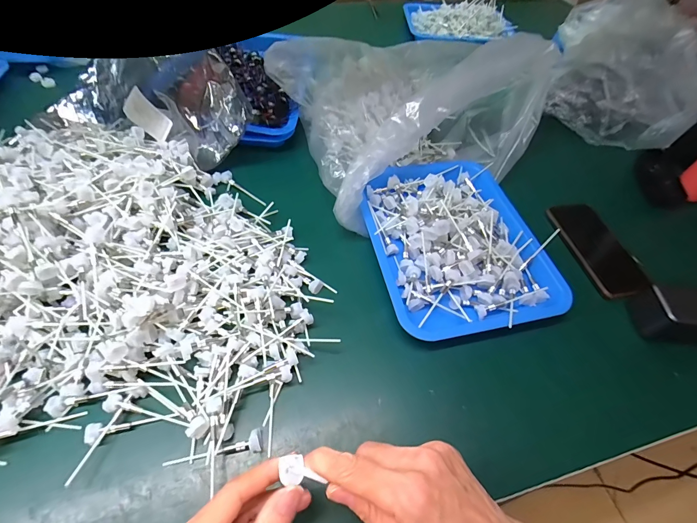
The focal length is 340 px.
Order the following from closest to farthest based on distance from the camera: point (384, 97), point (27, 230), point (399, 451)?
point (399, 451) < point (27, 230) < point (384, 97)

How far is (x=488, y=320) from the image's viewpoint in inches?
15.98

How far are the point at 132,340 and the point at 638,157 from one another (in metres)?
0.844

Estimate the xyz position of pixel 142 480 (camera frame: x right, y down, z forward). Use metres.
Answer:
(-0.185, 0.196, 0.305)

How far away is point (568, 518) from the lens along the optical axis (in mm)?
974

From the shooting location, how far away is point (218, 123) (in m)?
0.521

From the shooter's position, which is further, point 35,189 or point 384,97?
point 384,97

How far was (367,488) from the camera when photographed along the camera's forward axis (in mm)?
201

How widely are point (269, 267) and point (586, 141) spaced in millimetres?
658

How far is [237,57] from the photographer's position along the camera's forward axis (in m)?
0.692

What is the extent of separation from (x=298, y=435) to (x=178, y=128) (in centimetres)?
49.7

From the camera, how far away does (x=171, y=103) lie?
20.68 inches

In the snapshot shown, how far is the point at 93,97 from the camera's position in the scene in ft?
1.920

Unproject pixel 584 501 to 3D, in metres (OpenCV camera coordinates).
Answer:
(0.690, 0.702, 0.997)

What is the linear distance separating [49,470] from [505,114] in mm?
765

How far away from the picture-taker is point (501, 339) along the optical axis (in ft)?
1.346

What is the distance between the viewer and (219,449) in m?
0.311

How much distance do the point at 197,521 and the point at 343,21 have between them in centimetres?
120.5

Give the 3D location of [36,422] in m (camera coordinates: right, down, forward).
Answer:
(-0.292, 0.150, 0.319)

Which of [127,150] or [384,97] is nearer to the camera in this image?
[127,150]

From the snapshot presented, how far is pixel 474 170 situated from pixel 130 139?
1.774 ft

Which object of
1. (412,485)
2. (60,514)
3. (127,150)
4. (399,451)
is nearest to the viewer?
(412,485)

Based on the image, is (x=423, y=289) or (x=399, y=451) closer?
(x=399, y=451)
